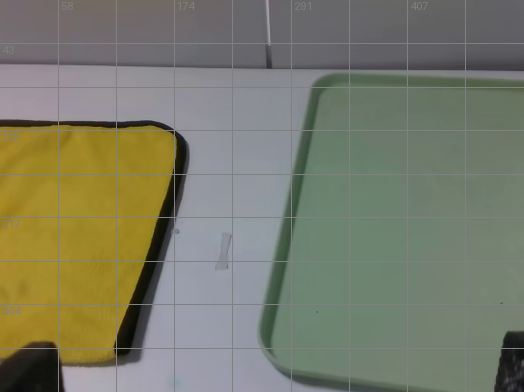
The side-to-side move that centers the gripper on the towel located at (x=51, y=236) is 18.3cm left.
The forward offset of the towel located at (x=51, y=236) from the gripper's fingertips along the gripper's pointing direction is 37.5cm.
